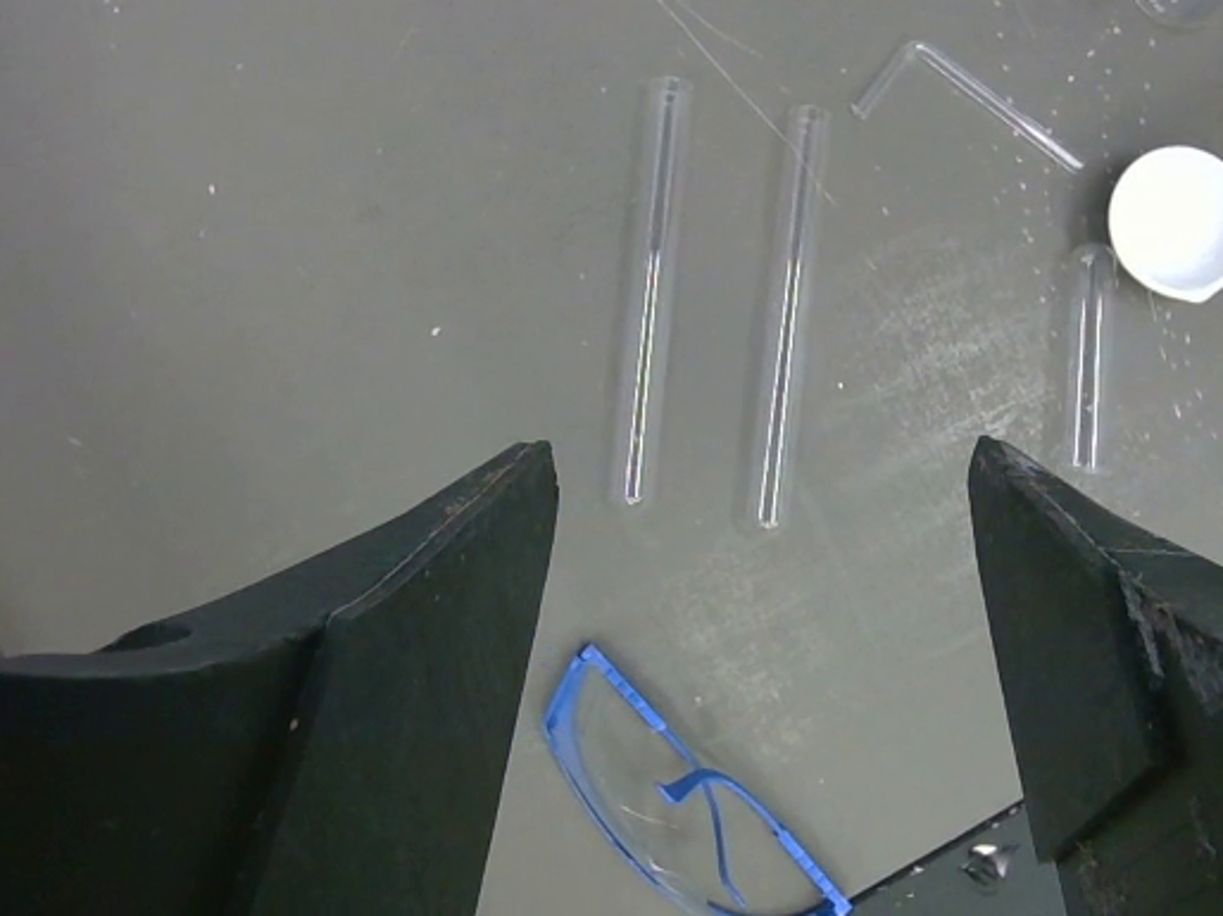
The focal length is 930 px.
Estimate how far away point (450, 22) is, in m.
0.391
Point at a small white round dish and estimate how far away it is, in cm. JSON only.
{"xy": [1181, 215], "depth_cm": 40.3}
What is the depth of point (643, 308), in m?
0.390
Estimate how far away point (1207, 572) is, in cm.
9.1
